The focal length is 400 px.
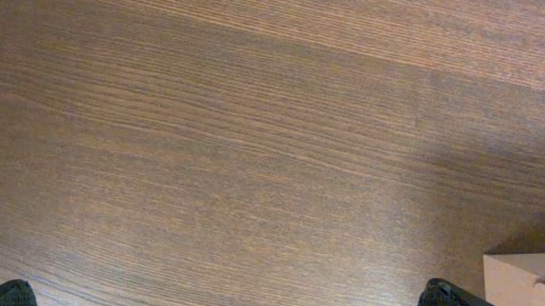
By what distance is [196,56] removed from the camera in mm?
349

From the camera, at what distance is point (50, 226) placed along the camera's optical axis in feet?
1.11

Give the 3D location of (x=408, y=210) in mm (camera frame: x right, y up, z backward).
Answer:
(117, -50, -354)

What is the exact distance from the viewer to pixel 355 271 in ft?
1.15

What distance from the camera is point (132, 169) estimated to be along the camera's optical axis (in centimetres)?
34.3

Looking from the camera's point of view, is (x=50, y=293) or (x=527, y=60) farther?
(x=527, y=60)

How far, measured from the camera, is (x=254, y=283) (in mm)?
346

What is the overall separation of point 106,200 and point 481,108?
1.116 ft

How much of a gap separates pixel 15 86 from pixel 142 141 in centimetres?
13.1

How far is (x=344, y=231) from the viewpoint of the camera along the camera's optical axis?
1.152 feet

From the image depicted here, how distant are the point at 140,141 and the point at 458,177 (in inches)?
11.05

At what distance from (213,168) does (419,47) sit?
0.686ft

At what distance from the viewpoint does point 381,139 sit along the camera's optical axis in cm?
35.5

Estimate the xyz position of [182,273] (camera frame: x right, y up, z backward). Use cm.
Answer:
(-8.0, -10.8, -34.3)

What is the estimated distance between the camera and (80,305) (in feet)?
1.11

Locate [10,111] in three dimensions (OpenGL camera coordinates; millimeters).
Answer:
(-242, 39, -339)

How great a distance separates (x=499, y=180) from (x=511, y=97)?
0.237ft

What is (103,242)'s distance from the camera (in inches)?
13.38

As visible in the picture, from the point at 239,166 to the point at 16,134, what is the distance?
0.682 feet
